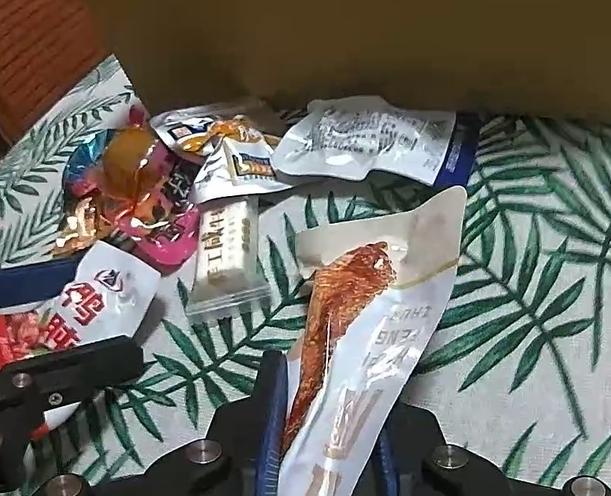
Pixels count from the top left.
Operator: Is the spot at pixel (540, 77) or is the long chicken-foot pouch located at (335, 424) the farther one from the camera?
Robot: spot at pixel (540, 77)
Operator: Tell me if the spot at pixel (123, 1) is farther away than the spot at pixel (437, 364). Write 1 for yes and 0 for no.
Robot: 1
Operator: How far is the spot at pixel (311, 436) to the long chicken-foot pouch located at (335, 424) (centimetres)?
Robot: 0.6
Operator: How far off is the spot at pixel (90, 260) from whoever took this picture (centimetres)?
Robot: 20.2
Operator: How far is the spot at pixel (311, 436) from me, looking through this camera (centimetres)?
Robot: 10.1
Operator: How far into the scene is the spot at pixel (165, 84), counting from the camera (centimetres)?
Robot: 28.1
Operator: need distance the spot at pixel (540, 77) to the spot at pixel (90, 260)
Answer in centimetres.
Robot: 22.3
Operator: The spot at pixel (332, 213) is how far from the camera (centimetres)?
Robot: 19.3
